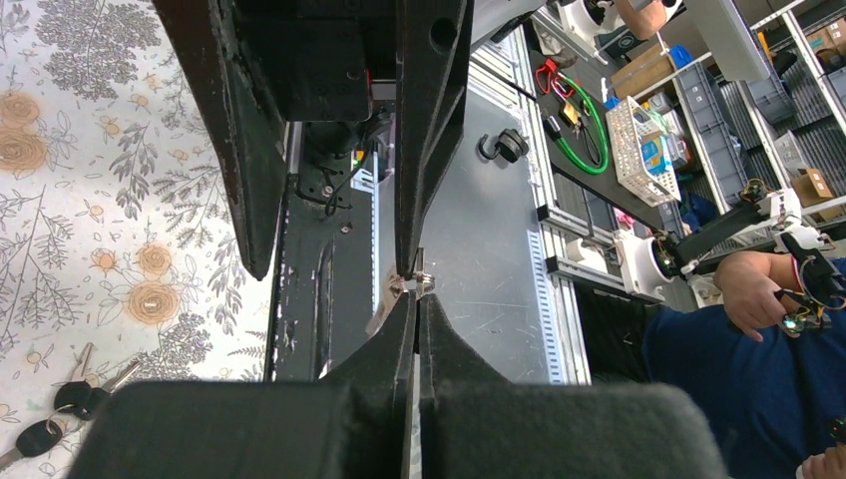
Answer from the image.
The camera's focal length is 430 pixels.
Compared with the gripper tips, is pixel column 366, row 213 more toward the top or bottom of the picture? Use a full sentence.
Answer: Pixel column 366, row 213 is closer to the top edge than the gripper tips.
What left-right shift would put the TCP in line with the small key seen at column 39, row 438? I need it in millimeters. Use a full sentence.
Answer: The off-center distance of the small key seen at column 39, row 438 from the gripper centerline is 280 millimeters left.
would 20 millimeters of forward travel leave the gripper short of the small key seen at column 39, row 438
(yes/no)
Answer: no
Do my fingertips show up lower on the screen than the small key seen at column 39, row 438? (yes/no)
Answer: No.
